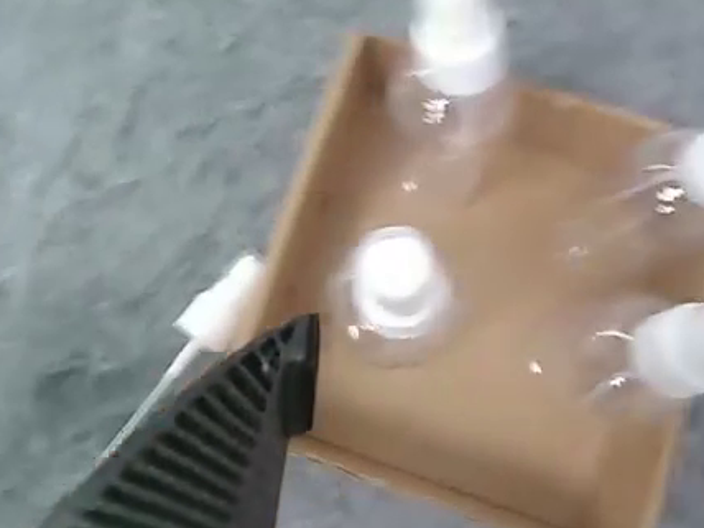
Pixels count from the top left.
Prompt: Camera-to-cardboard box seen at (324, 138) range (inches)? Number only.
Response: 12.9

Prompt: Is point (155, 367) more than 10 inches from where the picture was taken?
Response: Yep.

Prompt: Could you estimate how far point (326, 222) is from the camera (inches)? Number only.
Response: 14.3

